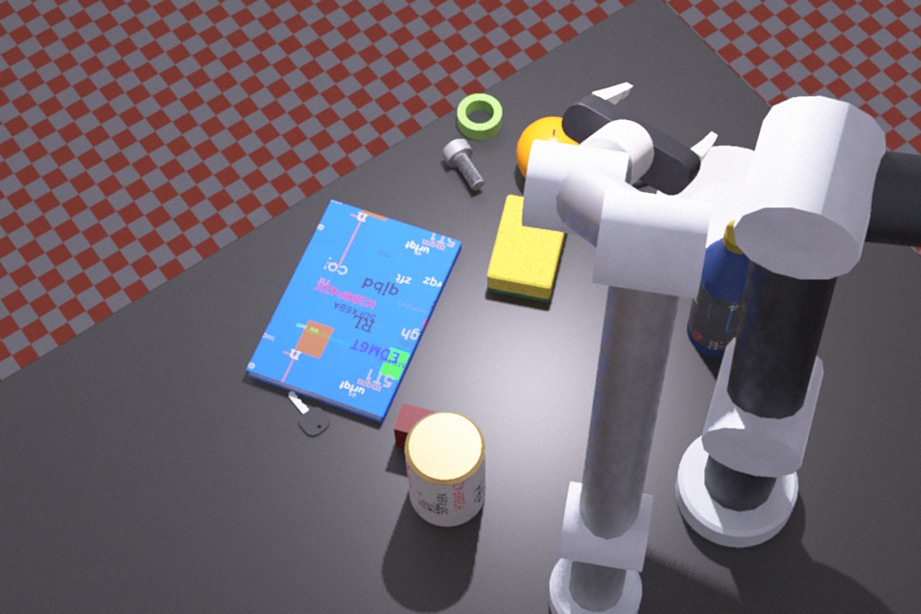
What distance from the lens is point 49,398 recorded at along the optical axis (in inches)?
66.46

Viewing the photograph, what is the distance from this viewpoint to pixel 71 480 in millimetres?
1645

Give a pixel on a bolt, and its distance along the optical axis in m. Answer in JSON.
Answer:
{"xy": [461, 160], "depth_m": 1.795}

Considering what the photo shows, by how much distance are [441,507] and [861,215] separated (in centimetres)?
58.5

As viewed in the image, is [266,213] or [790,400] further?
[266,213]

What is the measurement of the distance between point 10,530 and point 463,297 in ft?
1.663

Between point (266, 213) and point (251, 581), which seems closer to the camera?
point (251, 581)

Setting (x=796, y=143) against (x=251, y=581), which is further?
(x=251, y=581)

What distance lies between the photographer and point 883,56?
285.7 centimetres

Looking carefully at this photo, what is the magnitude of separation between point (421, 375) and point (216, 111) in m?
1.252

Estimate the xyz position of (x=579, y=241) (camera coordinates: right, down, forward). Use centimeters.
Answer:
(12.6, -6.9, 176.8)

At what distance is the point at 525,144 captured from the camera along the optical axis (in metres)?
1.758

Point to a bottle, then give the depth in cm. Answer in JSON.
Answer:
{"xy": [719, 295], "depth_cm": 159.7}

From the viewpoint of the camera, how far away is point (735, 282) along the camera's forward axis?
1.577 metres

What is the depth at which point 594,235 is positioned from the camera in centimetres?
115.7

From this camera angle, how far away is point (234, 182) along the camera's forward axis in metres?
2.752

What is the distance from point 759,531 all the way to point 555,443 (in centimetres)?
21.7

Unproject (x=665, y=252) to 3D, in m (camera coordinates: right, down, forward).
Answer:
(0.134, -0.035, 1.095)

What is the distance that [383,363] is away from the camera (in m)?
1.686
